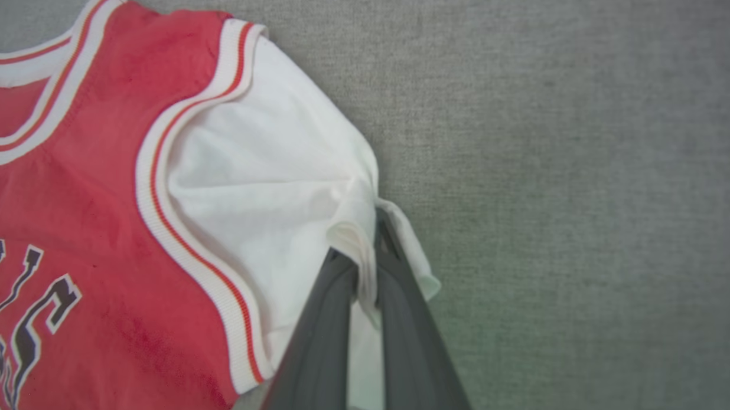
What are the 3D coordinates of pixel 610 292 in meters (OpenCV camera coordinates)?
(0.085, 0.030, 0.097)

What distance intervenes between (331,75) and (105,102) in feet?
0.35

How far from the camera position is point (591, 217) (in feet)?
0.32

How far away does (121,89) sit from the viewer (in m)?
0.12

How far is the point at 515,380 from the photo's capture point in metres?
0.10

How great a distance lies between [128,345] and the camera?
122 mm

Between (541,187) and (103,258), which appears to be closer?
(541,187)

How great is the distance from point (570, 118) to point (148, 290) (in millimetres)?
181

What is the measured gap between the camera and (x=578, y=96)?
0.321 feet

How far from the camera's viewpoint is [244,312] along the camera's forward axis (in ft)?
0.37

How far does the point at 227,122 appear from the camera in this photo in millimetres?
115

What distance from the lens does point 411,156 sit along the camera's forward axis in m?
0.11

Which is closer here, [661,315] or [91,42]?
[661,315]

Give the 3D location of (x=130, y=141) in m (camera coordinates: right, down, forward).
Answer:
(-0.099, -0.027, 0.117)

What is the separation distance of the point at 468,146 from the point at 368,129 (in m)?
0.04

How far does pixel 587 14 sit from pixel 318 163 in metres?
0.11

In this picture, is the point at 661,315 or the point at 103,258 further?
the point at 103,258

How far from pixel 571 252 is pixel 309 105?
108mm

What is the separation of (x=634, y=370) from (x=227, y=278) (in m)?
0.15

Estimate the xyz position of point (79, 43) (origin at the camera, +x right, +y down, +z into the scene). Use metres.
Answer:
(-0.137, -0.077, 0.127)

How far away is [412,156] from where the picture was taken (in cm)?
10.6
